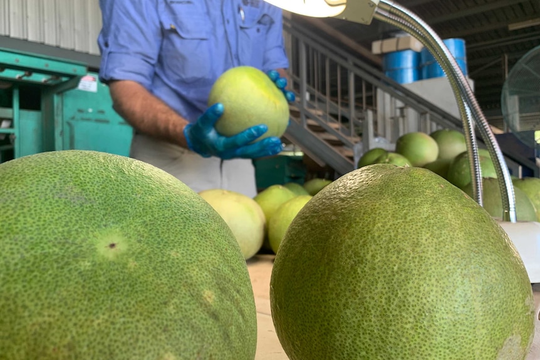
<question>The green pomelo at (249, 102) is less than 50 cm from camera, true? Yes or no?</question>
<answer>No</answer>
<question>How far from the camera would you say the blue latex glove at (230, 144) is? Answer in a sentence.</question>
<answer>The blue latex glove at (230, 144) is at a depth of 107.1 cm.</answer>
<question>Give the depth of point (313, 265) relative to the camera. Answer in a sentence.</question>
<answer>The camera depth at point (313, 265) is 56.9 cm.</answer>
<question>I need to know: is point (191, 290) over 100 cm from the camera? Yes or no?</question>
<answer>No</answer>
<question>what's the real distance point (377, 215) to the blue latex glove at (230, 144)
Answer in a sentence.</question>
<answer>The distance of point (377, 215) from the blue latex glove at (230, 144) is about 54.6 cm.</answer>
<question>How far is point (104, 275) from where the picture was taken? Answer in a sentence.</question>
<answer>The z-distance from the camera to point (104, 275) is 50.5 cm.</answer>
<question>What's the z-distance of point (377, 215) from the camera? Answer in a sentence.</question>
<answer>Point (377, 215) lies at roughly 56.7 cm from the camera.</answer>
